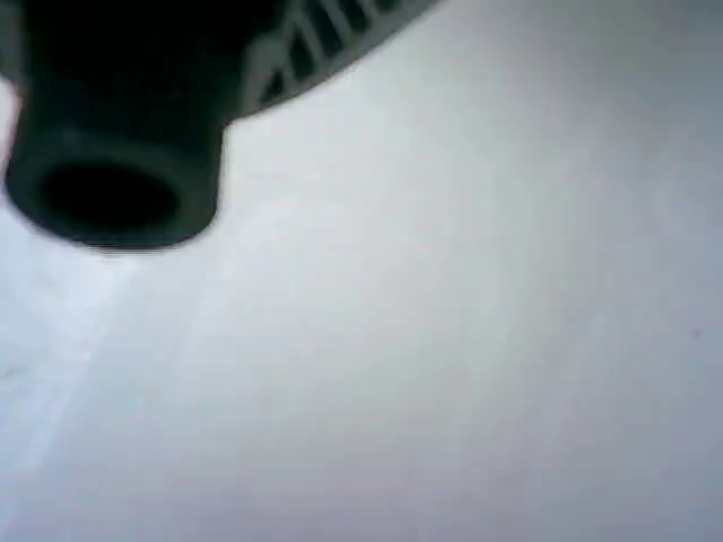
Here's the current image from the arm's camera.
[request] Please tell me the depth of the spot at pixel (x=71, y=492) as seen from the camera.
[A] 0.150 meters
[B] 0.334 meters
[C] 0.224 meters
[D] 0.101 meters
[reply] C
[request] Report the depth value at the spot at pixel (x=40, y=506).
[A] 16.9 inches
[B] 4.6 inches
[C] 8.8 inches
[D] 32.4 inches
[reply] C
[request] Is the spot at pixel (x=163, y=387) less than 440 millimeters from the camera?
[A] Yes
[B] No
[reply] A
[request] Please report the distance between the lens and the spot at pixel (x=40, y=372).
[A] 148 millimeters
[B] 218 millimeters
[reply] B
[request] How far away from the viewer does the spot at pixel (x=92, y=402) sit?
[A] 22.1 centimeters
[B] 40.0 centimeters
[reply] A
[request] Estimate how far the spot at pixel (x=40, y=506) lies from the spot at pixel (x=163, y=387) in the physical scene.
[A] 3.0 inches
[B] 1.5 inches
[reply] A
